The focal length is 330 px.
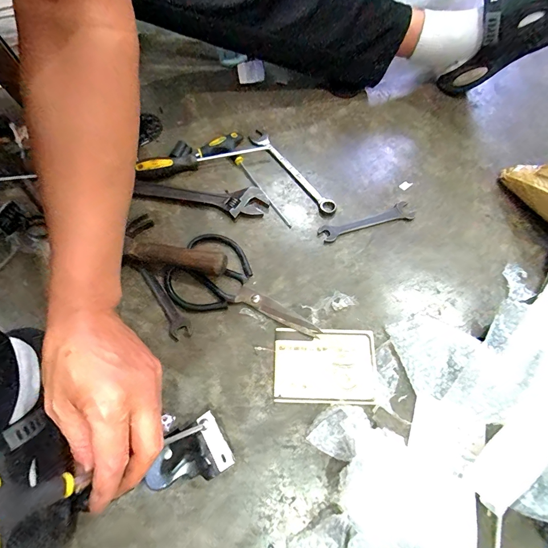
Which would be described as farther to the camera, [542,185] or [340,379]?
[542,185]

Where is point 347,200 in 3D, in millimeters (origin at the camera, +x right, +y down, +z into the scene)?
(119, -119, 535)

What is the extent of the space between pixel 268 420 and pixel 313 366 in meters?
0.085

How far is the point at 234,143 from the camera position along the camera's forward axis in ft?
1.887

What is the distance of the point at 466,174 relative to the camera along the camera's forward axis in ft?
1.928

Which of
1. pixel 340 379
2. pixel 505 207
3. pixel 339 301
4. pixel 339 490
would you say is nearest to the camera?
pixel 339 490

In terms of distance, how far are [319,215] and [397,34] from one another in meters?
0.358

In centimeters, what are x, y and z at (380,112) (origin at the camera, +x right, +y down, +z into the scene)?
(20.3, -30.8, 63.4)

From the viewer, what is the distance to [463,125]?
650 millimetres

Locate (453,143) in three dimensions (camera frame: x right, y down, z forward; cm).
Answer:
(33.8, -24.6, 62.5)

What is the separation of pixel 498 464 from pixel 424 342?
0.146 meters

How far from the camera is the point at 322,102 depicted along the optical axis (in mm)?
638

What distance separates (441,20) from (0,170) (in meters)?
0.814

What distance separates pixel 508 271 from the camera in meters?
0.488

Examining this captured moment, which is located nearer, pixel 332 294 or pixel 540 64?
pixel 332 294

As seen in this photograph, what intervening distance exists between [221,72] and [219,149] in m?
0.214

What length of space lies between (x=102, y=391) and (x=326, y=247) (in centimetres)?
35.0

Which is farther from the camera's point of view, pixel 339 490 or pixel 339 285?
pixel 339 285

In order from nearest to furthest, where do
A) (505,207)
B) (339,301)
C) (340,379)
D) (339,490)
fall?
(339,490) → (340,379) → (339,301) → (505,207)

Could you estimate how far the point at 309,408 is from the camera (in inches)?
15.91

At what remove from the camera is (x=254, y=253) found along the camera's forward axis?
0.493 metres

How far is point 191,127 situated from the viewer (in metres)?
0.611

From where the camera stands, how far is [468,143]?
2.052ft
